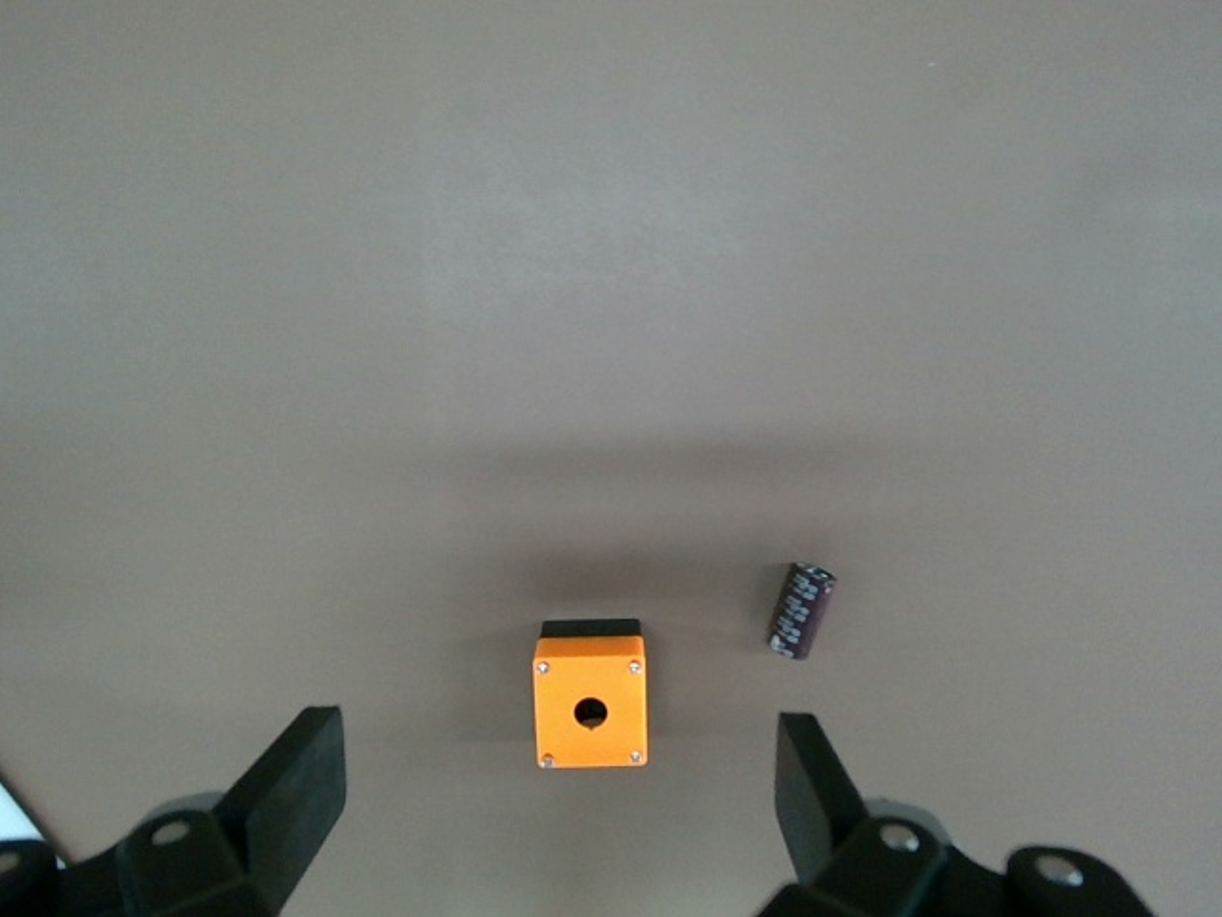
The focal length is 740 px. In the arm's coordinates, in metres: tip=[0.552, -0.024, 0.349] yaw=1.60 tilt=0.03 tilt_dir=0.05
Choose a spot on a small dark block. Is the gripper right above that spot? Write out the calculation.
Small dark block: pixel (804, 608)
Spot straight below the gripper: (594, 472)
Offset right in the image ≈ 0.142 m
Offset up in the image ≈ -0.093 m
Image right, in the arm's axes = (cos(yaw), sin(yaw)) = (cos(1.60), sin(1.60)) = (-0.029, 1.000)
Image up, in the arm's axes = (-sin(yaw), cos(yaw)) = (-1.000, -0.029)
Move = offset right × image right + offset up × image up = 0.142 × (-0.029, 1.000) + (-0.093) × (-1.000, -0.029) = (0.089, 0.145) m
New position = tip + move = (0.552, -0.024) + (0.089, 0.145) = (0.641, 0.121) m
Distance to move = √(0.089² + 0.145²) = 0.170 m
Lined up (within 0.02 m)? 0.170 ≥ 0.02, so no
